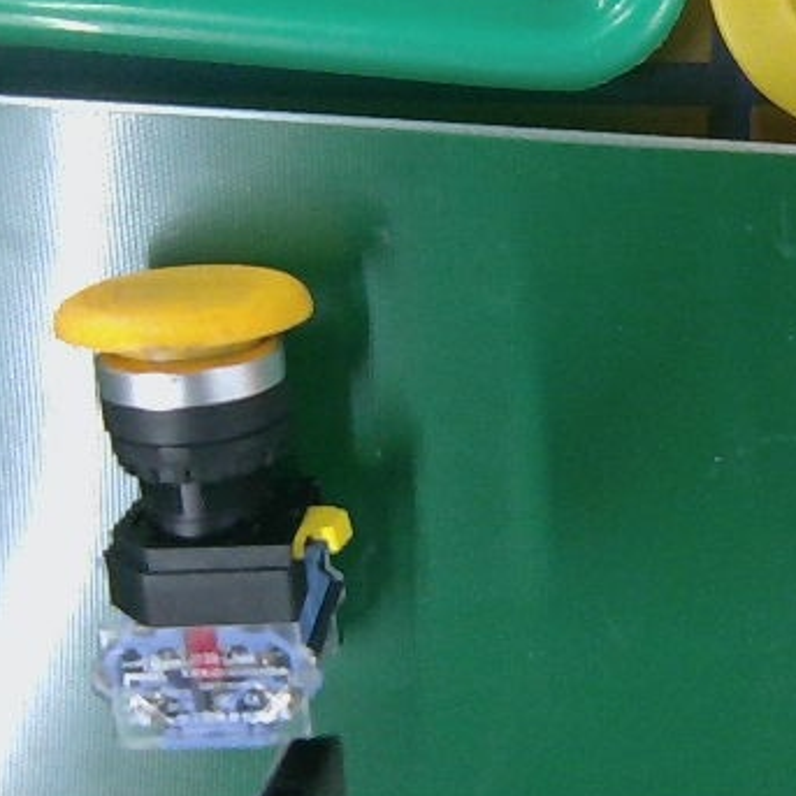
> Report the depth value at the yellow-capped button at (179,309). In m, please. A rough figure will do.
0.16 m
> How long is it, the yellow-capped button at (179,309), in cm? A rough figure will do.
4 cm
